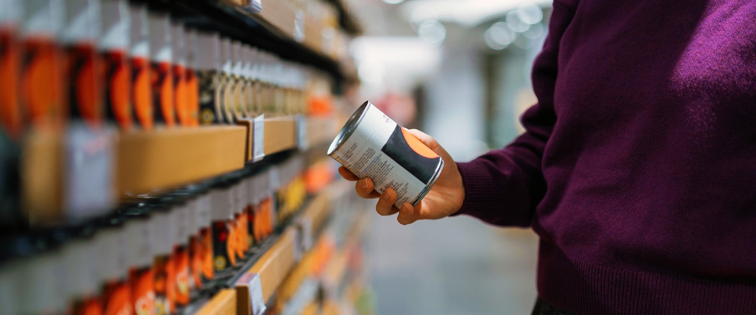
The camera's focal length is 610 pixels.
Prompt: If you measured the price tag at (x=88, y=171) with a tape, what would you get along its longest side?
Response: 0.06 meters.

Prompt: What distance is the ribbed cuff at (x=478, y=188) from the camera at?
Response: Depth: 0.74 meters.

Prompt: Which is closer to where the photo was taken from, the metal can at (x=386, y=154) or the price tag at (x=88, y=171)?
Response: The price tag is closer to the camera.

